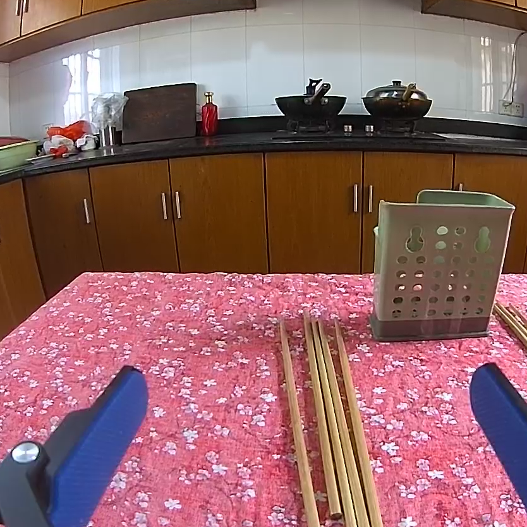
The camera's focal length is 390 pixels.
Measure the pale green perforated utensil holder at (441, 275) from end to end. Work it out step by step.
Actual size ≈ 15.1 cm
Edge pixels: (437, 339), (447, 191)
Size in pixels = √((447 - 437)² + (339 - 191)²) = 148 px
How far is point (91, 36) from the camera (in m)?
1.636
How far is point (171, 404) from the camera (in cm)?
28.2
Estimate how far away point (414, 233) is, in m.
0.333
